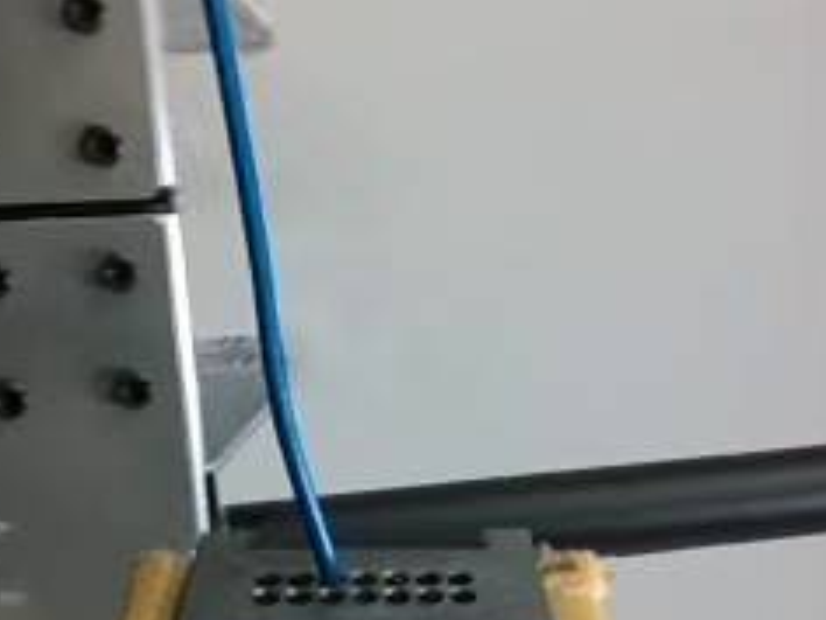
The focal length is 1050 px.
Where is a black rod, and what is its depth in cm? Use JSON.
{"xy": [631, 509], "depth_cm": 34.3}
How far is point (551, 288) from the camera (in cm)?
34.1
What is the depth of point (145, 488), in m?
0.28
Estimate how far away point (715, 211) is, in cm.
35.0
